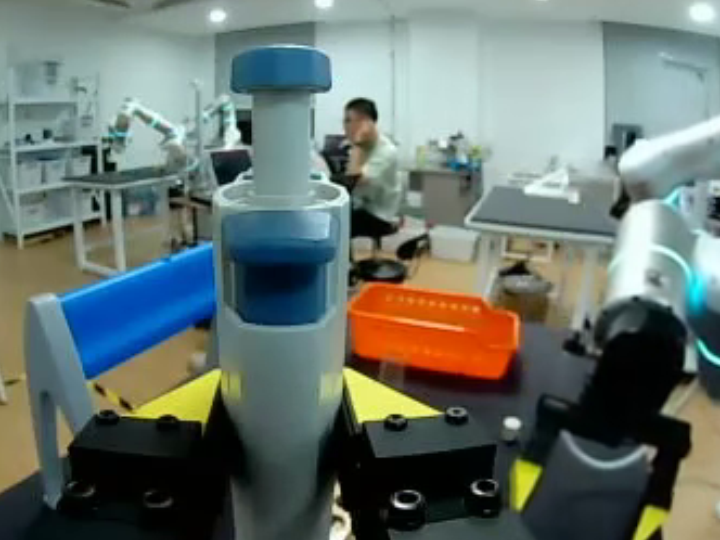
So how far away from us is pixel (55, 217) in this picture? 13.2 feet
Please determine whether pixel (430, 96) is closer to the camera than pixel (120, 178). Return a boolean. false
Please report the distance between the lens and pixel (532, 31). 15.3 feet
pixel (246, 215) further than 0.5 feet from cam
Return a boolean. false
From where the camera stands, is pixel (564, 283) or pixel (508, 24) closer? pixel (564, 283)
How much is the distance from pixel (120, 178) to pixel (532, 31)? 15.5 feet
